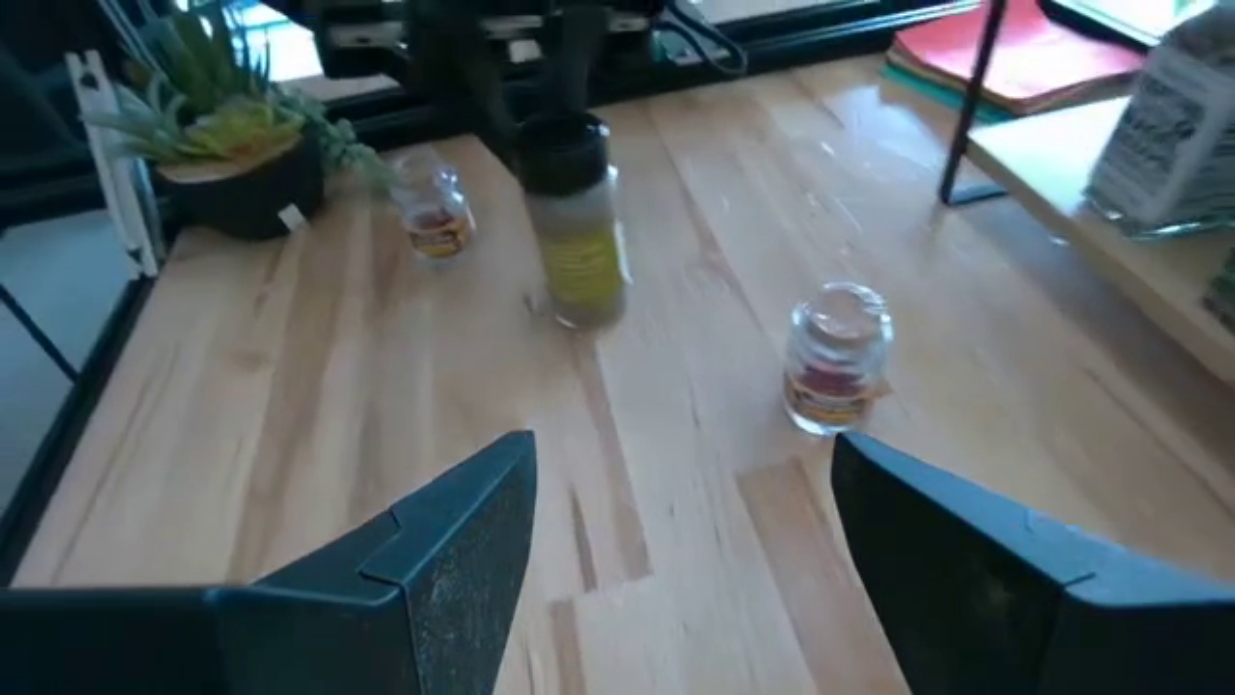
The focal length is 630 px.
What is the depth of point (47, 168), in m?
0.487
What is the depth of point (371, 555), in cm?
6.4
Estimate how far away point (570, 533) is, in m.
0.263
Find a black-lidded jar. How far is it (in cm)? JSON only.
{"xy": [568, 176], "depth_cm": 28.2}
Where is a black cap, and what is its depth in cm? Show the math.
Pixel: (564, 138)
Edge pixels: (516, 155), (606, 155)
Span in the image = 606 - 516 = 90 px
Real span: about 4.1 cm
Depth = focal length * real span / span in the image = 630 * 4.1 / 90 = 28.7 cm
